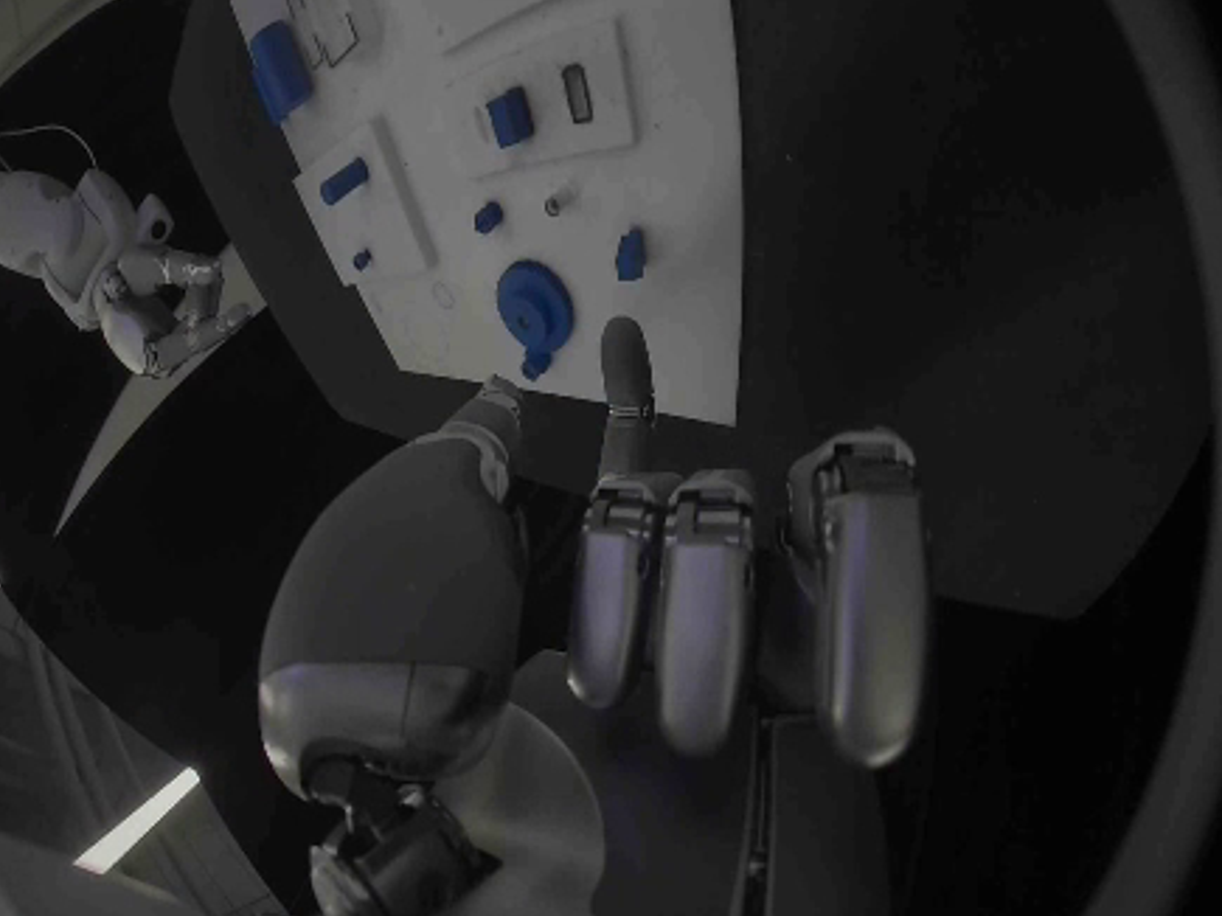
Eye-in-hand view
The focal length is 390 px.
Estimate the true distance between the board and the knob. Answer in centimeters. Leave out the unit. 15.3
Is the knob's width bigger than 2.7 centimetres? yes
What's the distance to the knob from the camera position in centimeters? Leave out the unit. 25.5
